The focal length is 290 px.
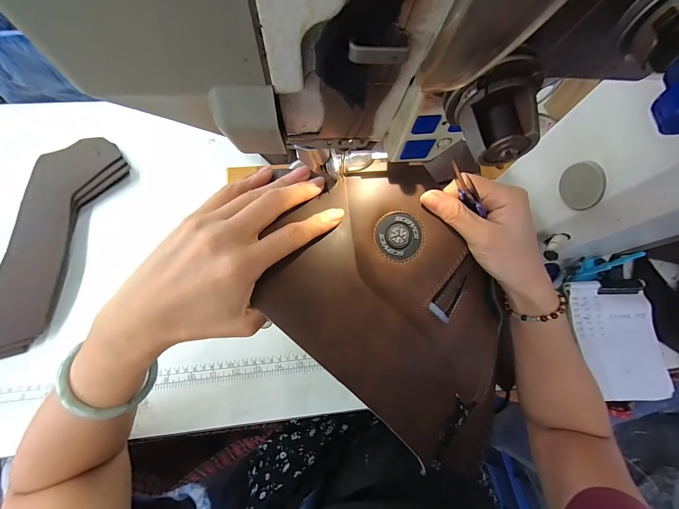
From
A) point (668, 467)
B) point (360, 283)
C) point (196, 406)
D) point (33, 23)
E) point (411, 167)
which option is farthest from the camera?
point (668, 467)

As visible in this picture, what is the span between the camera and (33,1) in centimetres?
7.6

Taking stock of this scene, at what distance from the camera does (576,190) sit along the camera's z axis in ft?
0.967

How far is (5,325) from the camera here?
1.089 ft

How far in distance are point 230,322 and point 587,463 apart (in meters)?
0.336

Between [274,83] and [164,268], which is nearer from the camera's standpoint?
[274,83]

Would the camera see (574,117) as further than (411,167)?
Yes

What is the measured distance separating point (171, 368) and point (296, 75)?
0.363 meters

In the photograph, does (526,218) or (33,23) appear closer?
(33,23)

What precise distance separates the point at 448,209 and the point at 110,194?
0.476m

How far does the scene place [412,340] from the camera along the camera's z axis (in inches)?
8.68

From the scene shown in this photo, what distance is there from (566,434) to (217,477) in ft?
1.683

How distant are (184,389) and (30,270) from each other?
24.8 cm

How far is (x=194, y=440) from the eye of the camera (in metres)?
0.448

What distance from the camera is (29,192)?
0.395 metres

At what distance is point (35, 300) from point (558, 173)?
2.054 ft

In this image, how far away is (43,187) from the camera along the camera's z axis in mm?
400

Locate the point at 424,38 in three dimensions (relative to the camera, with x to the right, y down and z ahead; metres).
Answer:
(0.028, -0.071, 0.094)

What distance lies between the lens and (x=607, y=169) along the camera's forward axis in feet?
0.864

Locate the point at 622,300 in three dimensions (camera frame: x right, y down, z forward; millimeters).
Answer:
(368, 60, 372)

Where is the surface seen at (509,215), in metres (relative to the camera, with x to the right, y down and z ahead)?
(0.128, -0.029, 0.216)

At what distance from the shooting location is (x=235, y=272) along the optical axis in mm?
165

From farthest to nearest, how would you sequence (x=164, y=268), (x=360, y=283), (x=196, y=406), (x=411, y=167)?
(x=196, y=406) → (x=411, y=167) → (x=360, y=283) → (x=164, y=268)
